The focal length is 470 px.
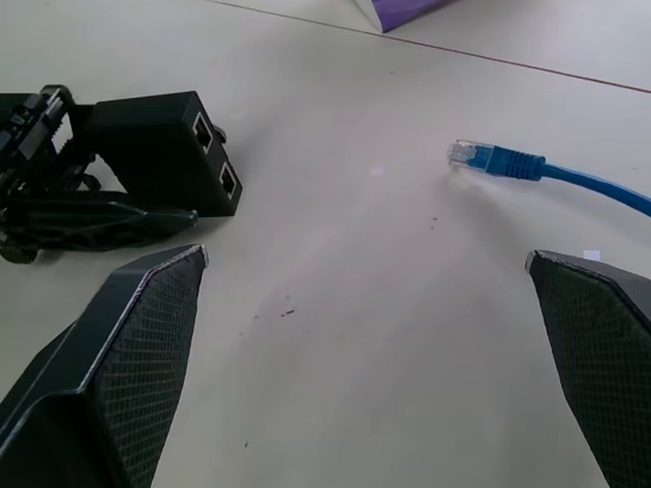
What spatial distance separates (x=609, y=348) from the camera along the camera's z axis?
72 mm

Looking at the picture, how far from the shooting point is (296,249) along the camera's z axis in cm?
18.1

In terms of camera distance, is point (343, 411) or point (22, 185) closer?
point (343, 411)

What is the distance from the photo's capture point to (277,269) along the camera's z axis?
0.178m

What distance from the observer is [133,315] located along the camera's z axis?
0.227 feet

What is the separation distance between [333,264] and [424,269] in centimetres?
3.3

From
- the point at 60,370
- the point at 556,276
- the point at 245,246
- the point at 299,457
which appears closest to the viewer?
the point at 60,370

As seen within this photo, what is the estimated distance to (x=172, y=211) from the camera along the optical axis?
7.66 inches

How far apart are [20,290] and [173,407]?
0.158 m

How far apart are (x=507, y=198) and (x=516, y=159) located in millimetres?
16

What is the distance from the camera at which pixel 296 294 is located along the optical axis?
0.168m

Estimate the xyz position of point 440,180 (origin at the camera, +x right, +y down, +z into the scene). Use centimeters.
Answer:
(4.5, -2.5, 18.4)

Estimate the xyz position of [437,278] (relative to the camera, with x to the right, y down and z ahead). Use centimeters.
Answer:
(3.7, 1.2, 15.8)

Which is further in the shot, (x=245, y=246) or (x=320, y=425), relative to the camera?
(x=245, y=246)

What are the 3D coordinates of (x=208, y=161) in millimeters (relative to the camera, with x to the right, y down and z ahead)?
(-47, -33, 188)

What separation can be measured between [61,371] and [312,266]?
0.118 m

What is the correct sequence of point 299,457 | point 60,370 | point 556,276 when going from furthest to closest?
point 299,457, point 556,276, point 60,370

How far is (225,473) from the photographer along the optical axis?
0.127m

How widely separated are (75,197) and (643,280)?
0.635 feet

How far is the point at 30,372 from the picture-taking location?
61 millimetres

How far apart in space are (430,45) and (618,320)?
0.691 feet

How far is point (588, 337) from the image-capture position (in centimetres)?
7.9

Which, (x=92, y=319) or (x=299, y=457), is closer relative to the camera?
(x=92, y=319)
